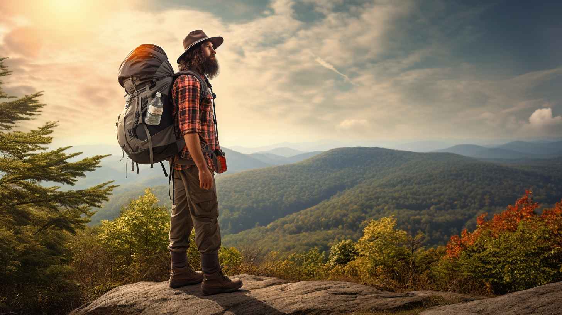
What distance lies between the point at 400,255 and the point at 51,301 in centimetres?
2102

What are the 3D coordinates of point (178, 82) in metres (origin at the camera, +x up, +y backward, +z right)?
(0.79, -2.95, -1.09)

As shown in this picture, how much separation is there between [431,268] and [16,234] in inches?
1005

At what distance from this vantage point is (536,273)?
12461 millimetres

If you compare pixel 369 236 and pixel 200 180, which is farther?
pixel 369 236

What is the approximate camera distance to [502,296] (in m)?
3.12

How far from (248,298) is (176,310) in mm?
820

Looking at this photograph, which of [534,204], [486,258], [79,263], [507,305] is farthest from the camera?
[534,204]

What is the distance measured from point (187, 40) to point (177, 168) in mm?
1527

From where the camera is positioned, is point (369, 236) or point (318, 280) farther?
point (369, 236)

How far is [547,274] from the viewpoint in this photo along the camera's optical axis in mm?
12359

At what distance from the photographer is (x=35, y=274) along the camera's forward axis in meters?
7.18

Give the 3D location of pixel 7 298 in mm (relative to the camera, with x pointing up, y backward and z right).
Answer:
(-2866, -5625, -5541)

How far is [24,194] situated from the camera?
906 cm

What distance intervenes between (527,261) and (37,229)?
67.2 ft

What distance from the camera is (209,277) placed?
3.43 metres

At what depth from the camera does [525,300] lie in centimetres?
279

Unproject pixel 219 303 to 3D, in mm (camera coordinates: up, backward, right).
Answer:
(-1673, -3170, -699)

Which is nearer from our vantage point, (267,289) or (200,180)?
(200,180)

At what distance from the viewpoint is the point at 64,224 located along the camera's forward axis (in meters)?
10.1

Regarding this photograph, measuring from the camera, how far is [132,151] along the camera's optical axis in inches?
112

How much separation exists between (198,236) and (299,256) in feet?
99.2

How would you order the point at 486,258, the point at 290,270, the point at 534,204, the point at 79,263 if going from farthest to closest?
the point at 534,204 → the point at 486,258 → the point at 79,263 → the point at 290,270
